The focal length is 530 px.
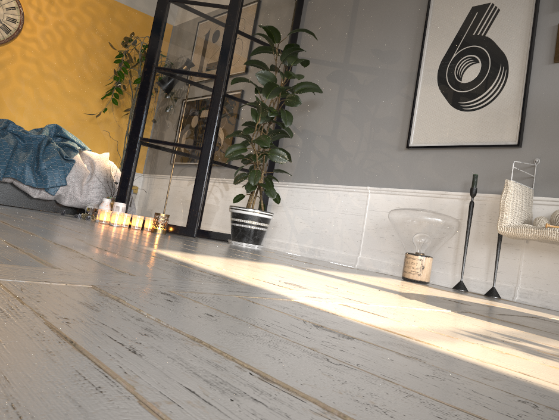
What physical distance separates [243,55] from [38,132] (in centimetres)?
188

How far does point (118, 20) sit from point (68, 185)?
330 cm

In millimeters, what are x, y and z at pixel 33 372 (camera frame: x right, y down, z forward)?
(-200, 132, 441)

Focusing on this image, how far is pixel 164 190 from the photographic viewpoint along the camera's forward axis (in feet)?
12.8

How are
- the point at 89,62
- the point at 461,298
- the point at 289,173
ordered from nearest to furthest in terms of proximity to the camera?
1. the point at 461,298
2. the point at 289,173
3. the point at 89,62

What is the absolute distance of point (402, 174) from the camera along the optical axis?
3700 mm

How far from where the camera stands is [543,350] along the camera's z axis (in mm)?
1121

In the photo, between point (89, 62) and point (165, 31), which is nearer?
point (165, 31)

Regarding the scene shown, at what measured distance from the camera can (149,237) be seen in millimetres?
2957

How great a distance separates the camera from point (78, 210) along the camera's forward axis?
4224mm

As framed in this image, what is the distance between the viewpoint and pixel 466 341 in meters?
1.07

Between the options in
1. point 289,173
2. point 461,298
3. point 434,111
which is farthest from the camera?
point 289,173

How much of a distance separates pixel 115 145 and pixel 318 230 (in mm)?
3458

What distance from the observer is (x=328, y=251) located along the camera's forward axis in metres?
4.11

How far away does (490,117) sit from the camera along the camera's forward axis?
10.6ft

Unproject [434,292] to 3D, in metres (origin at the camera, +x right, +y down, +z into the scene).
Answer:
(0.71, 0.38, 2.46)

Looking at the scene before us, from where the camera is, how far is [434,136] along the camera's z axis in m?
3.51

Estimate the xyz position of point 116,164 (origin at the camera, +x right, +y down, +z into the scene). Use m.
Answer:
(-2.05, -0.57, 6.61)

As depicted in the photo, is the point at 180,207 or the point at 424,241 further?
the point at 180,207

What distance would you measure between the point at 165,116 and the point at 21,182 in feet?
3.68

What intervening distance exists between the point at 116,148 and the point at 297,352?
20.7ft

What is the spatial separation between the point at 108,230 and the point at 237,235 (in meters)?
1.36

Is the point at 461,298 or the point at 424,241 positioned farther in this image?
the point at 424,241
